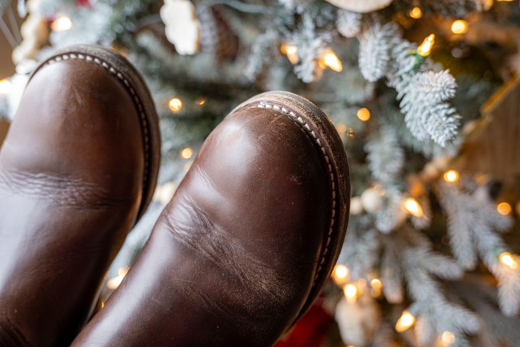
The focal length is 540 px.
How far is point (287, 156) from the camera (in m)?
0.399
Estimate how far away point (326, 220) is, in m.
0.412
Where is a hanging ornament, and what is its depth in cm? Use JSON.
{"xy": [216, 34], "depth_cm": 65.6}
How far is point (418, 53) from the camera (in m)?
0.423
